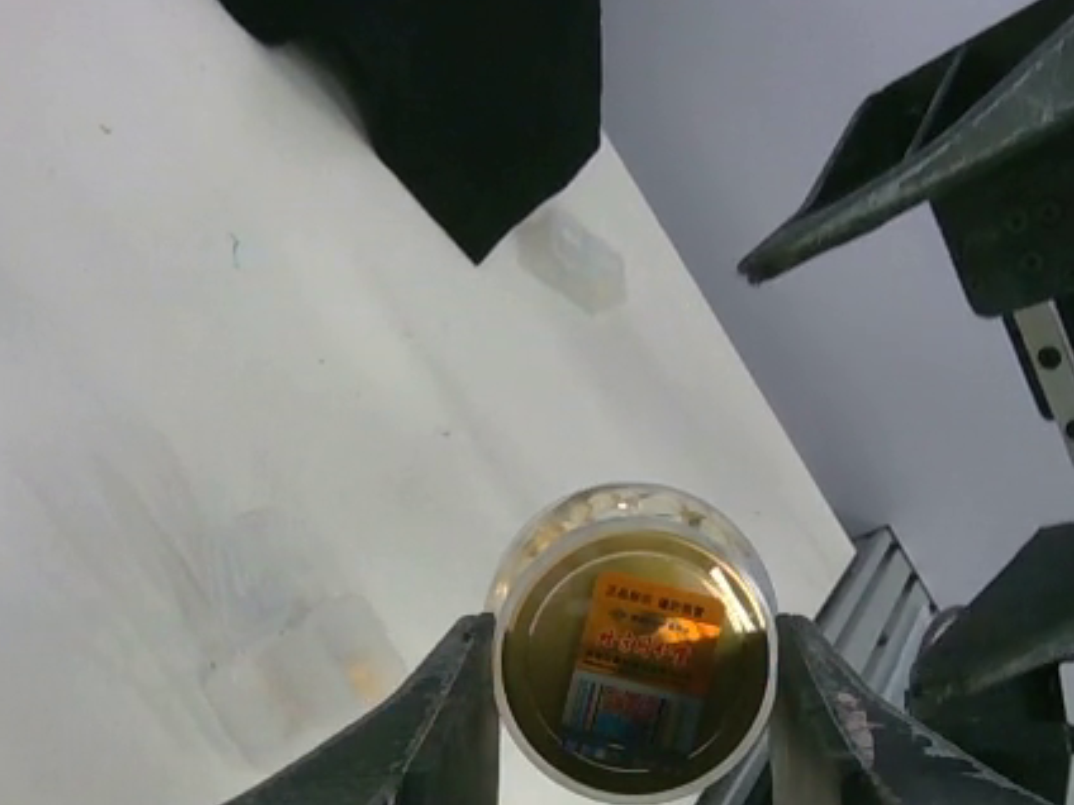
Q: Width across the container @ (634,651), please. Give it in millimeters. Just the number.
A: 37
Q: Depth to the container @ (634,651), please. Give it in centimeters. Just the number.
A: 13
